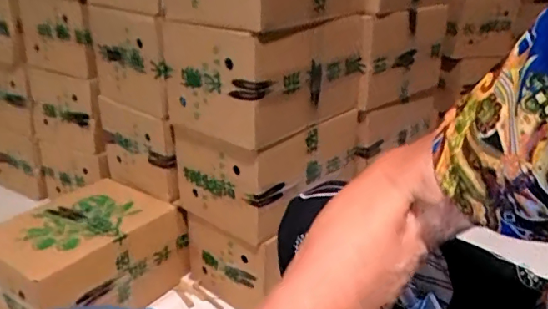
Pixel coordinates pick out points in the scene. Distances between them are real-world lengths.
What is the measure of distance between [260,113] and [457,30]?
0.850 metres

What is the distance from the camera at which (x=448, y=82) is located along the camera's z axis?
1.413 meters

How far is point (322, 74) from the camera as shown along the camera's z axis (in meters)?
0.862

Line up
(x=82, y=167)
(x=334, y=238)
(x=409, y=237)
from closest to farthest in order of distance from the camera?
(x=334, y=238) → (x=409, y=237) → (x=82, y=167)

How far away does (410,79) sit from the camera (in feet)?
3.493

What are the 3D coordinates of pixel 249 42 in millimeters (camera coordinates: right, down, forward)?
(-38, -174, 773)

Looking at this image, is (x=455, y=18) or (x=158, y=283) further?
(x=455, y=18)

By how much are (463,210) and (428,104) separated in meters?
0.862

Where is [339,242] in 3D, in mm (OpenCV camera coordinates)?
(42, 57, 322)

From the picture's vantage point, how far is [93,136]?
116.8 cm

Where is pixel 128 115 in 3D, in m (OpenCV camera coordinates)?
(-0.284, -0.076, 0.975)

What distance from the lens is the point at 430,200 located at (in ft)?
1.160

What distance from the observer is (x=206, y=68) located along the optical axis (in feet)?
2.639

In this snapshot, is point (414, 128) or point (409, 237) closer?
point (409, 237)

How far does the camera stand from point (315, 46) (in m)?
0.823

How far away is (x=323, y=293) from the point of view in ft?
0.945

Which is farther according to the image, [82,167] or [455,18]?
[455,18]

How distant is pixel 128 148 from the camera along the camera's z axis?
1.034 m

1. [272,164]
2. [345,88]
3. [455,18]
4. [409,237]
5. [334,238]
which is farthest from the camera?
[455,18]

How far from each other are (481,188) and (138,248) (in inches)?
27.77

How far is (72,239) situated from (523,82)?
2.533 ft

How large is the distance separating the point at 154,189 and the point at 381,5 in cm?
57.1

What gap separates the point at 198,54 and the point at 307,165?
0.908 ft
